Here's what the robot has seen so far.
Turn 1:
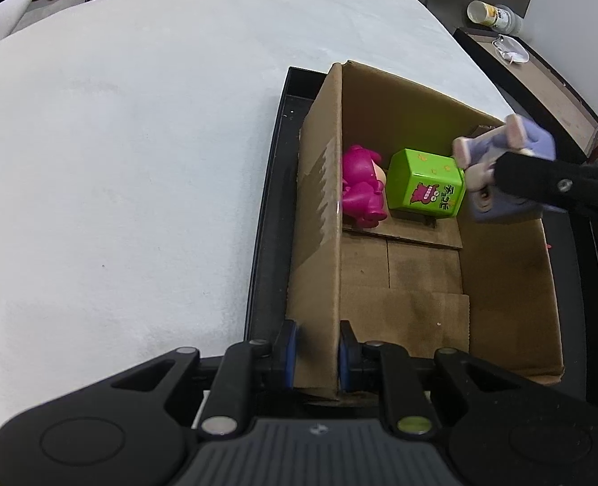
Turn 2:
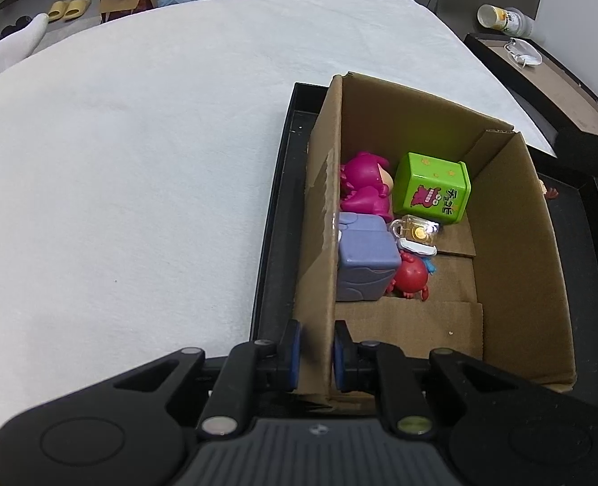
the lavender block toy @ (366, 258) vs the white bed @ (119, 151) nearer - the lavender block toy
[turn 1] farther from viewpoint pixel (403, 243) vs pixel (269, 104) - pixel (269, 104)
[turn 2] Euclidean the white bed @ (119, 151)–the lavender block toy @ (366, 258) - 247 mm
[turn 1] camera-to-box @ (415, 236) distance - 267 mm
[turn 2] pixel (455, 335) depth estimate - 226 mm
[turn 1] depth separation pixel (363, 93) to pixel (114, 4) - 119 mm
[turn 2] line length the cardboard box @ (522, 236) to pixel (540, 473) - 213 mm
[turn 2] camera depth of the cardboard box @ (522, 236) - 203 mm
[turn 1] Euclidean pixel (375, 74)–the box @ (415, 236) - 135 mm
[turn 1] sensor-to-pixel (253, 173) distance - 271 mm
